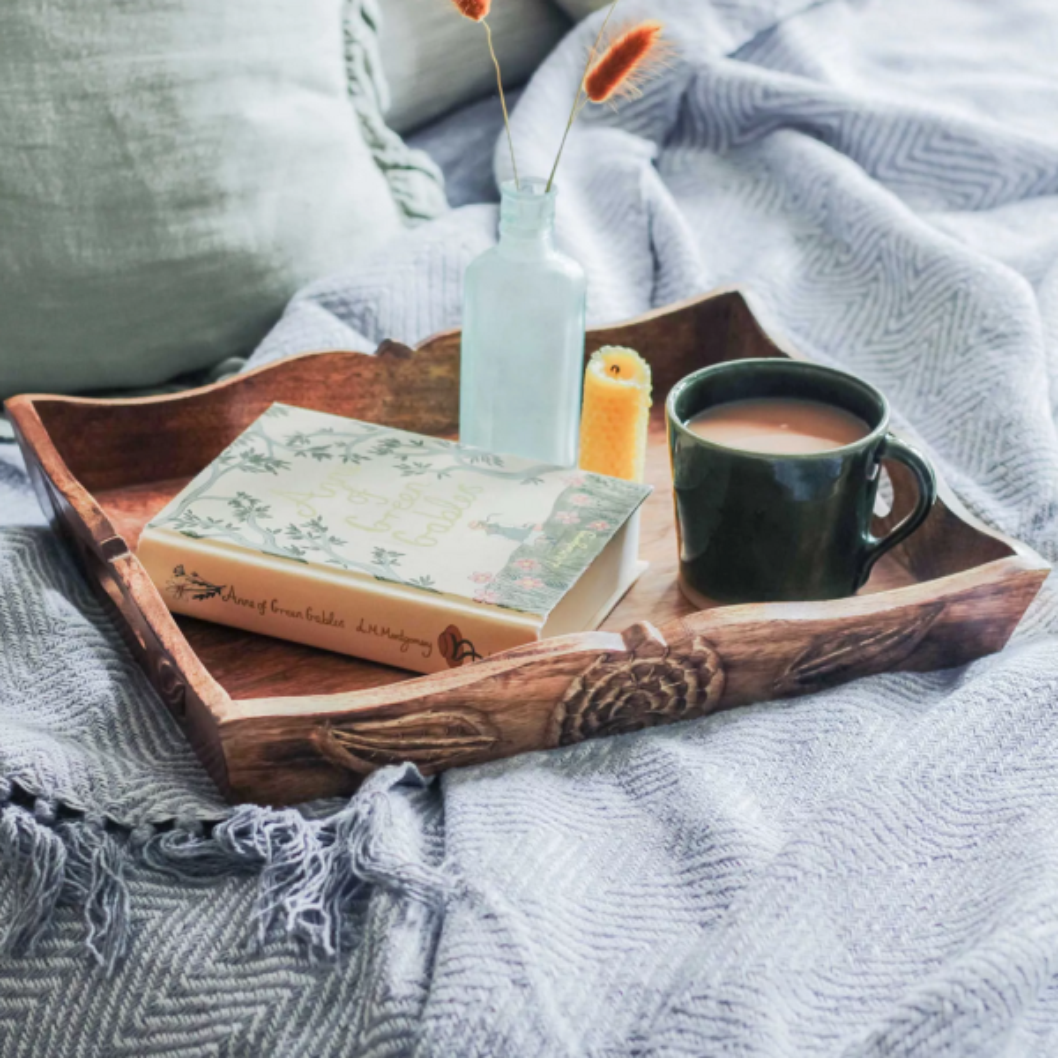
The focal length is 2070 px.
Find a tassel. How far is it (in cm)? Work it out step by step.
Position in the image: (97, 887)
Edges: (83, 820), (111, 970)
Span in the image = √((111 - 83)² + (970 - 820)²) = 153 px
Physical span ≈ 5.4 cm
Depth = focal length · physical span / span in the image = 2070 · 5.4 / 153 = 73.1 cm
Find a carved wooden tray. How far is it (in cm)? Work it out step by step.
Position in the image: (522, 688)
Edges: (71, 547), (1016, 618)
Span in the image = √((1016 - 71)² + (618 - 547)²) = 948 px
Physical span ≈ 37.9 cm
Depth = focal length · physical span / span in the image = 2070 · 37.9 / 948 = 82.8 cm
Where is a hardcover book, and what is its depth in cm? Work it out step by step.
Position in the image: (392, 542)
Edges: (145, 531), (635, 556)
Span in the image = √((635 - 145)² + (556 - 531)²) = 491 px
Physical span ≈ 19.9 cm
Depth = focal length · physical span / span in the image = 2070 · 19.9 / 491 = 83.9 cm
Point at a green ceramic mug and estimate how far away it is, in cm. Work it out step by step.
Position in the image: (782, 494)
Edges: (679, 526), (912, 448)
Span in the image = √((912 - 679)² + (526 - 448)²) = 246 px
Physical span ≈ 10.1 cm
Depth = focal length · physical span / span in the image = 2070 · 10.1 / 246 = 85.0 cm
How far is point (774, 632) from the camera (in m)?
0.807
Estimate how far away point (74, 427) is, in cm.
94.8
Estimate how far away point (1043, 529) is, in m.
0.953
